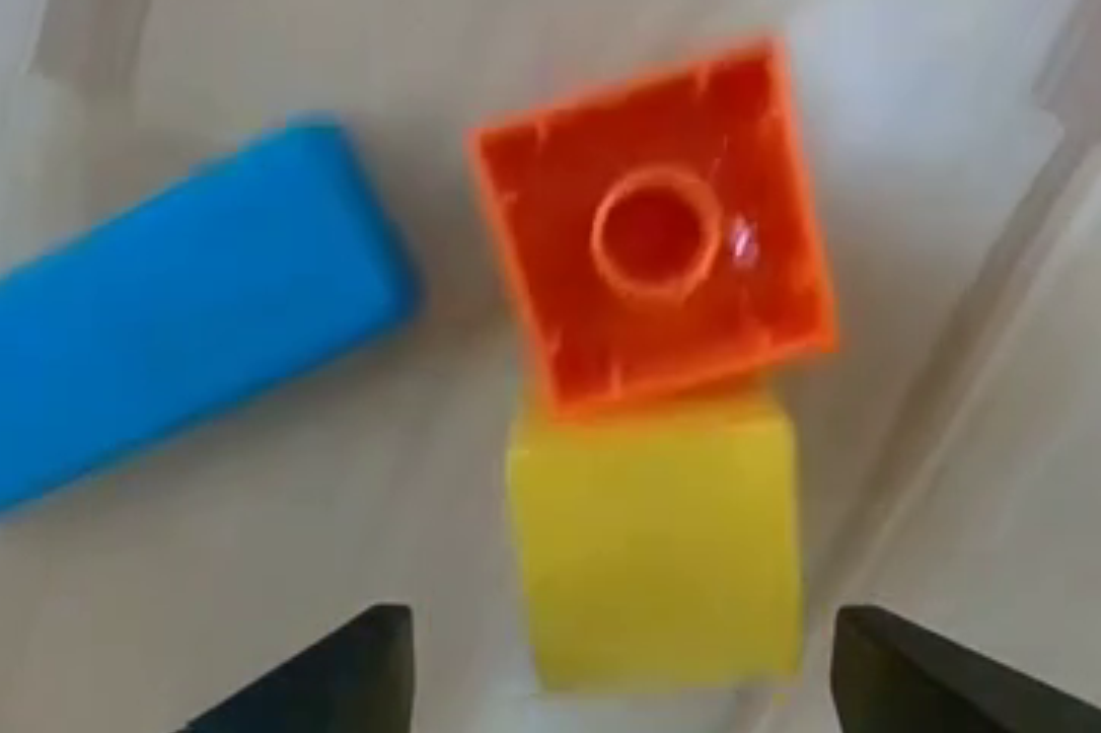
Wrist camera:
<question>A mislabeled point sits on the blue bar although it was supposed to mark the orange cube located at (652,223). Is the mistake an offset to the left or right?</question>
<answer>Left.</answer>
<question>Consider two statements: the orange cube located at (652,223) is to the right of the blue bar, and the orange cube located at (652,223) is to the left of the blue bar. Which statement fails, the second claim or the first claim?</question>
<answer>The second claim.</answer>
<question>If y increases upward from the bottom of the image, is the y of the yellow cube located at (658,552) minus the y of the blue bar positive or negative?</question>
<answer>Negative.</answer>
